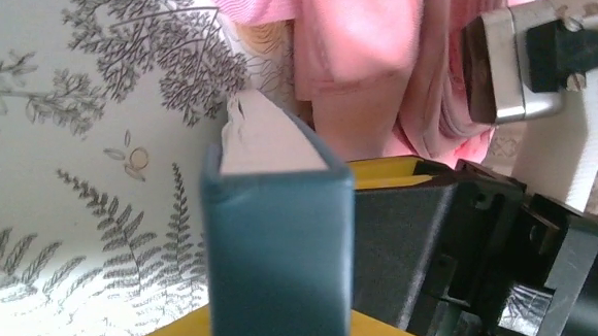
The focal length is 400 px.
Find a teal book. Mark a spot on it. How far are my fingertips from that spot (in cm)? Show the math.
Where the fingertips would meet: at (279, 319), depth ~ 9.4 cm
Teal book: at (278, 193), depth ~ 4.6 cm
Forward = object depth - fingertip depth = 4.6 - 9.4 = -4.8 cm
Right of the fingertips ~ -0.1 cm
Down from the fingertips ~ -3.2 cm
Straight-line distance = sqrt(forward**2 + right**2 + down**2) = sqrt((-4.8)**2 + (-0.1)**2 + (-3.2)**2) = 5.8 cm
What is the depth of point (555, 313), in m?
0.12
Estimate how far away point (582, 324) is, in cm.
13.3
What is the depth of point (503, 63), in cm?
13.8
